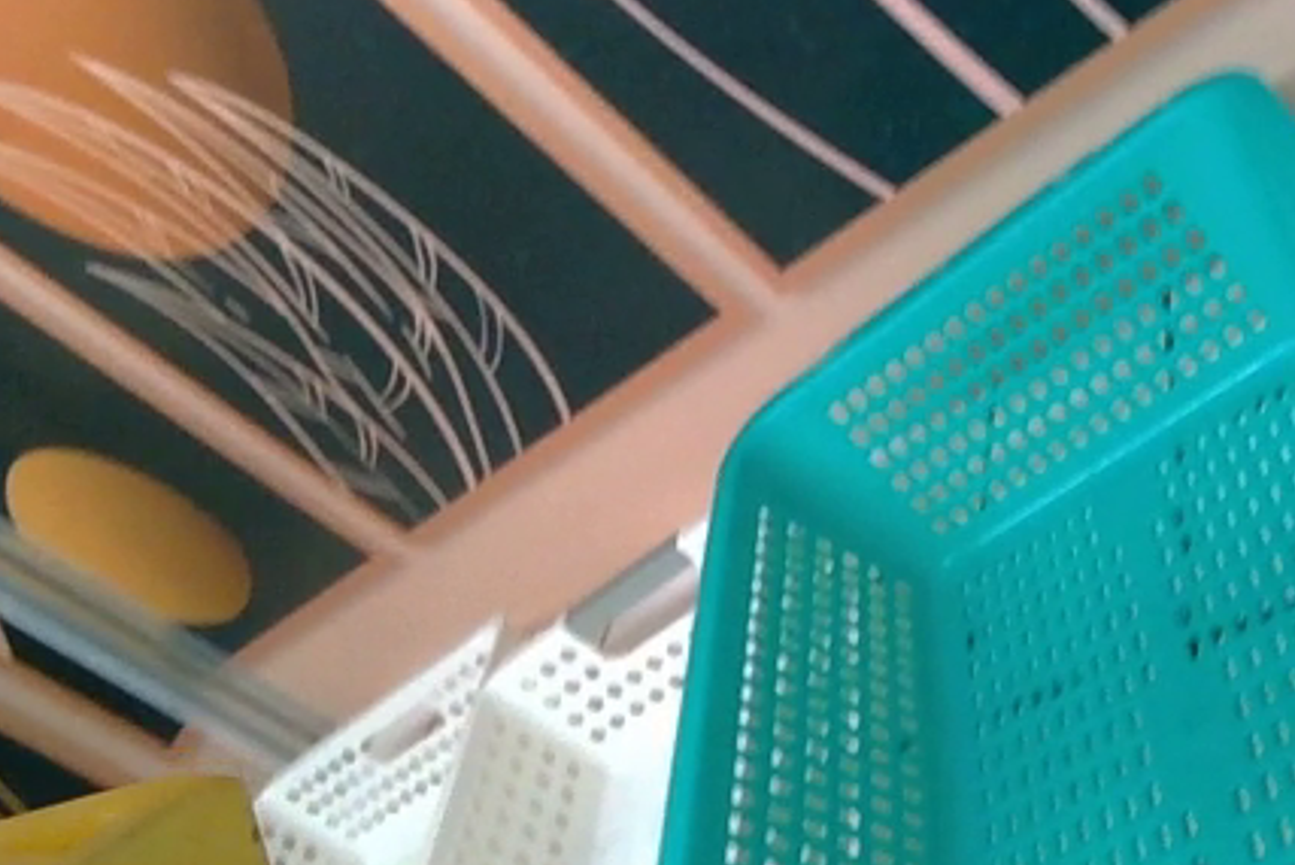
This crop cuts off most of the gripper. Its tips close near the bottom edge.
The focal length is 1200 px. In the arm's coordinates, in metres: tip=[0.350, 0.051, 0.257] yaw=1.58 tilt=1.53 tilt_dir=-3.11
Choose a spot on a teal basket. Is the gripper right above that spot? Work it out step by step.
Teal basket: pixel (1126, 563)
Spot straight below the gripper: below the picture
Error right in the picture: about -0.052 m
Error up in the picture: about 0.297 m
Picture right, in the arm's axes = (cos(yaw), sin(yaw)) = (cos(1.58), sin(1.58)) = (-0.009, 1.000)
Picture up, in the arm's axes = (-sin(yaw), cos(yaw)) = (-1.000, -0.009)
Move = error right * picture right + error up * picture up = -0.052 * (-0.009, 1.000) + 0.297 * (-1.000, -0.009) = (-0.297, -0.055) m
New position = tip + move = (0.350, 0.051) + (-0.297, -0.055) = (0.053, -0.004) m
Distance to move = sqrt((-0.297)^2 + (-0.055)^2) = 0.302 m
Lined up (within 0.02 m)? 0.302 >= 0.02, so no
